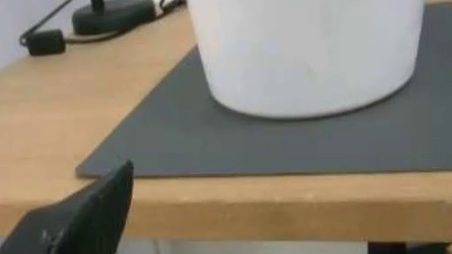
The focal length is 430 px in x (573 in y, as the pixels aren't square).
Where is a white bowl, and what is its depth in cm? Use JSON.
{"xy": [311, 26], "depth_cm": 29.7}
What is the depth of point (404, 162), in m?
0.269
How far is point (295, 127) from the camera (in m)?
0.327
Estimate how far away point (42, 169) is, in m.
0.347
